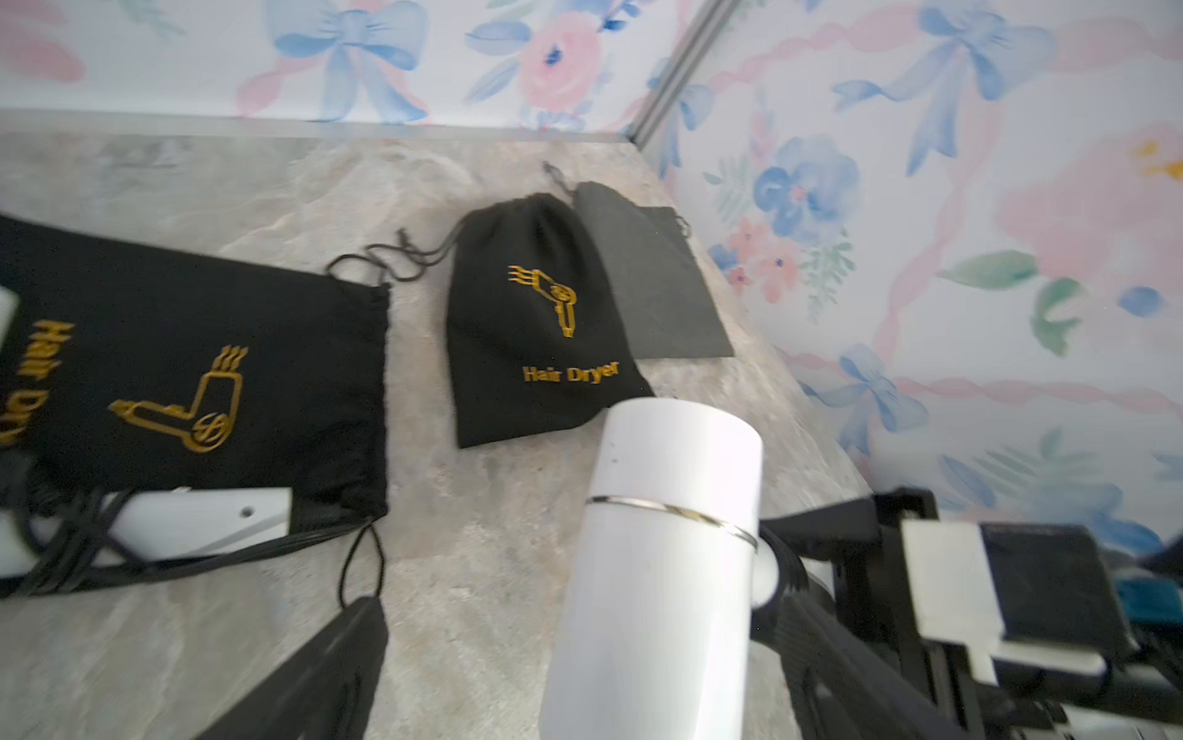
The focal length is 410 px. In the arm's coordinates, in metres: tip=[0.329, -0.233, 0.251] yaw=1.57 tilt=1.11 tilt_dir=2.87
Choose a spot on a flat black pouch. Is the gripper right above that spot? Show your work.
Flat black pouch: pixel (192, 359)
Spot straight below the gripper: (412, 645)
Gap right in the image ≈ -0.173 m
Gap up in the image ≈ 0.151 m
Image right, in the arm's axes = (cos(yaw), sin(yaw)) = (cos(1.57), sin(1.57)) = (0.001, 1.000)
Image up, in the arm's axes = (-sin(yaw), cos(yaw)) = (-1.000, 0.001)
Move = gap right × image right + gap up × image up = -0.173 × (0.001, 1.000) + 0.151 × (-1.000, 0.001) = (-0.151, -0.173) m
Goal = tip + move = (0.329, -0.233) + (-0.151, -0.173) = (0.178, -0.406) m
Length of the move = √((-0.151)² + (-0.173)²) = 0.230 m
Lined up (within 0.02 m)? 0.230 ≥ 0.02, so no
